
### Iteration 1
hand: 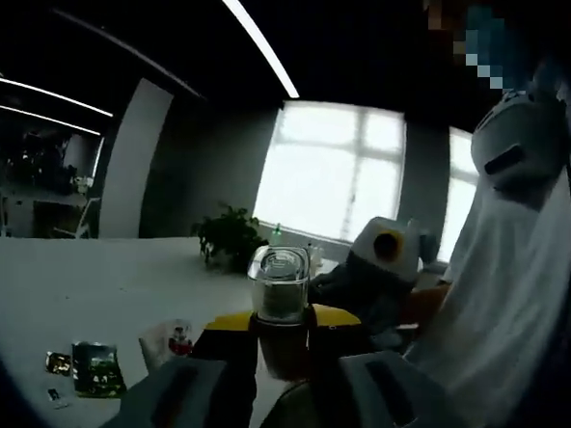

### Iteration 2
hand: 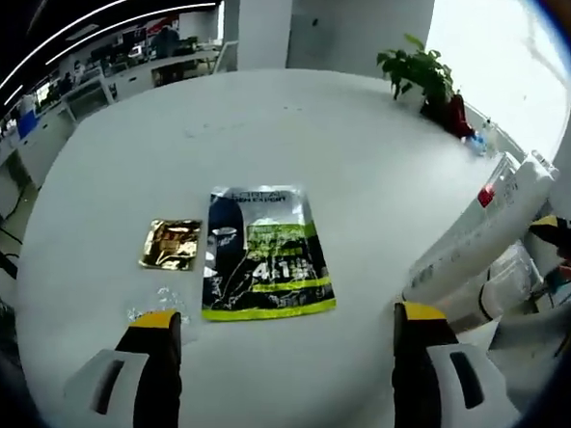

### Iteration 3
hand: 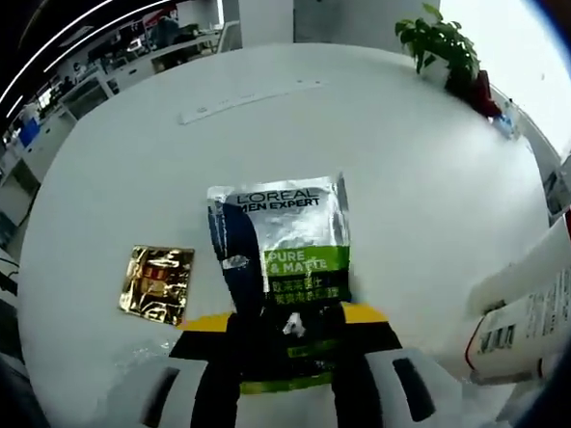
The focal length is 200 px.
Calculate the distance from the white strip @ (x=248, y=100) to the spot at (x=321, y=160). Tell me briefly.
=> Somewhere around 0.18 m.
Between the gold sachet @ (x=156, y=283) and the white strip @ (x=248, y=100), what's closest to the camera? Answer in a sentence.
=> That would be the gold sachet.
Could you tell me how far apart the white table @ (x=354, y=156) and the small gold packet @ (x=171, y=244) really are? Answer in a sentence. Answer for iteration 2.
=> They're about 0.31 m apart.
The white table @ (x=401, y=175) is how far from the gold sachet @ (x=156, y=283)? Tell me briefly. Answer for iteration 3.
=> Somewhere around 0.25 m.
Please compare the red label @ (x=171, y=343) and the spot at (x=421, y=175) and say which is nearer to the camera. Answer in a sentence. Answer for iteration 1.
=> Pretty sure it's the red label @ (x=171, y=343).
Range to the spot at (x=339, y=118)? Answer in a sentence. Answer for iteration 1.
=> It's roughly 2.46 m from the lens.
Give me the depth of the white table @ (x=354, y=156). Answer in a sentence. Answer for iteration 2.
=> Its depth is about 0.33 m.
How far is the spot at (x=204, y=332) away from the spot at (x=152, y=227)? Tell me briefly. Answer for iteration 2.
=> roughly 0.14 m
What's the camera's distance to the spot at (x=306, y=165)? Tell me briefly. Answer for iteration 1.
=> About 2.57 m from the camera.
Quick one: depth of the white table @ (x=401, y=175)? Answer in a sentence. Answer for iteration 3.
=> It's about 0.19 m away.
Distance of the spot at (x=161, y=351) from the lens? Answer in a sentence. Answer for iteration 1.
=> That's 0.20 m.
